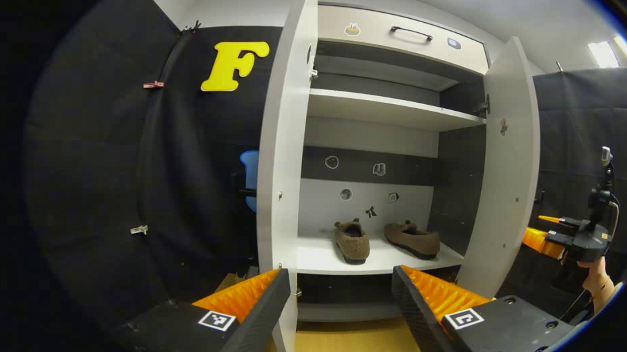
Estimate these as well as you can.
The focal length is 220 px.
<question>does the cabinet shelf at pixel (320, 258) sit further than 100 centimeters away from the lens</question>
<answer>No</answer>
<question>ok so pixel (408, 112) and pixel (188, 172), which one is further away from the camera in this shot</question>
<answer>Pixel (188, 172) is further.</answer>
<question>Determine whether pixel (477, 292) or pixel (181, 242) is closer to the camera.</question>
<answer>Pixel (477, 292) sits closer.</answer>
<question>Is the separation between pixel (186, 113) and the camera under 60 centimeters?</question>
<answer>No</answer>
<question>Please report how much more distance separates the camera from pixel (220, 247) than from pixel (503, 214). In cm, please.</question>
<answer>That's about 54.1 centimeters.</answer>
